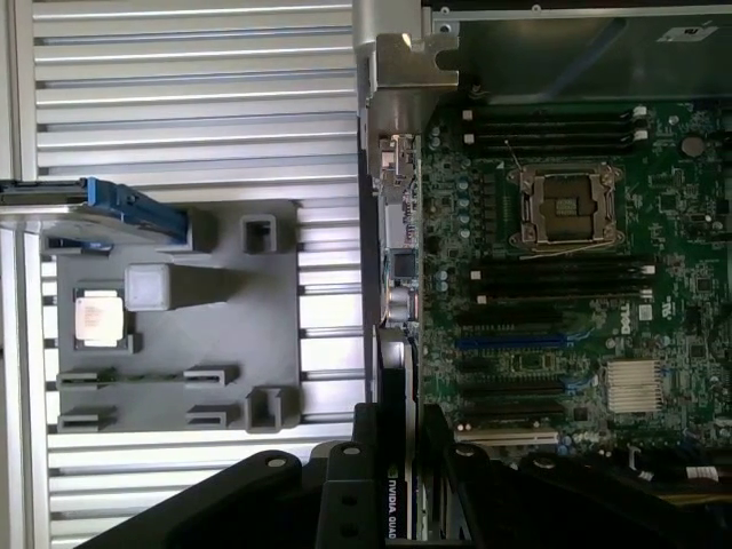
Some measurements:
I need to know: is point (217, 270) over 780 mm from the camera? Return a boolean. False
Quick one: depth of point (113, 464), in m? Roughly 0.415 m from the viewpoint.
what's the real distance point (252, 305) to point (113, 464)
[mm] About 198 mm apart.
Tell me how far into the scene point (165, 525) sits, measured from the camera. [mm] 82 mm from the camera.
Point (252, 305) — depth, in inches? 16.1 in.
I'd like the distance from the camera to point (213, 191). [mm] Somewhere near 414 mm.
